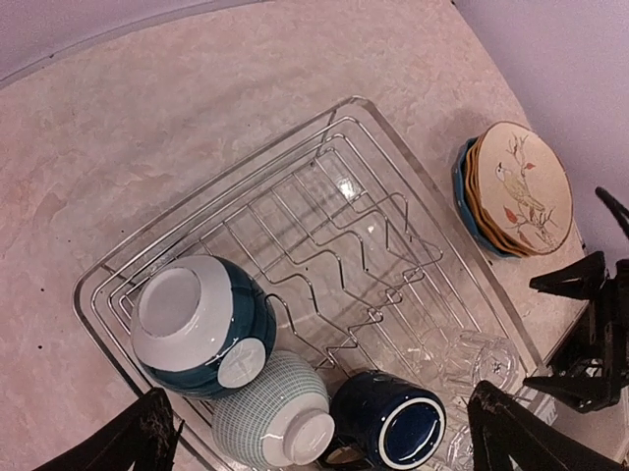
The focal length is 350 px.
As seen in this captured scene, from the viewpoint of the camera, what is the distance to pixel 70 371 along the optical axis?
0.894 ft

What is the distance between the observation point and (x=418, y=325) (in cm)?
40.4

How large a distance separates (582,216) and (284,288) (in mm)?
668

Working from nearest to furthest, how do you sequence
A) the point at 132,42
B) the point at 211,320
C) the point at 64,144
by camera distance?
the point at 211,320, the point at 64,144, the point at 132,42

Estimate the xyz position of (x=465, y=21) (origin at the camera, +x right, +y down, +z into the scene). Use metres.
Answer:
(0.312, -0.448, 0.580)

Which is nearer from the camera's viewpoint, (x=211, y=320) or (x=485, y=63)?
(x=211, y=320)

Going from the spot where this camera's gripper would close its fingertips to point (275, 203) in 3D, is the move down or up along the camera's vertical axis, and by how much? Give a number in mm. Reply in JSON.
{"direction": "up", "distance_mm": 86}

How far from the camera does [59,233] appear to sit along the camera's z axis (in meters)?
0.294

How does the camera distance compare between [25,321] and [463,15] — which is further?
[463,15]

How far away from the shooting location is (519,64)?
58.8 cm

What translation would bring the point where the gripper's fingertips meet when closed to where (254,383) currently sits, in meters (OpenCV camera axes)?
(-0.047, 0.059, 0.146)

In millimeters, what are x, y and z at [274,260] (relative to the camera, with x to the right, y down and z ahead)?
(-40, 24, 340)

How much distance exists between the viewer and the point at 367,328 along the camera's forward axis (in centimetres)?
38.2

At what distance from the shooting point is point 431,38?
0.524m

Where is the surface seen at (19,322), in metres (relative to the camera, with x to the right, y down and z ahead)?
(-0.309, 0.090, 0.261)

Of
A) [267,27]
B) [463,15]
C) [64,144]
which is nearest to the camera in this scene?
[64,144]

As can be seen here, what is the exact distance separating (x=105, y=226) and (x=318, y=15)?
415 millimetres

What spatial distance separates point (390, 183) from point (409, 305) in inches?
6.08

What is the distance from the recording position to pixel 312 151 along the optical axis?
1.321 feet

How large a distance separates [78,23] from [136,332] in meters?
0.402

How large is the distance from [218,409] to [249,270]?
0.502 feet

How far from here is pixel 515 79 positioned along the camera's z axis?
0.616m

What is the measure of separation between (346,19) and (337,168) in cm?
26.5

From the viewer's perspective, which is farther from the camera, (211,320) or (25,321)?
(25,321)

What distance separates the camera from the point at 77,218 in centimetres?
30.3

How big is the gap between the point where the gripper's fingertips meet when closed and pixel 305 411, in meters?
0.166

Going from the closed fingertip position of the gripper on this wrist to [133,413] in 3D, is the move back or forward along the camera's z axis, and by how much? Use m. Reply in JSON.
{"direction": "back", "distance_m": 0.019}
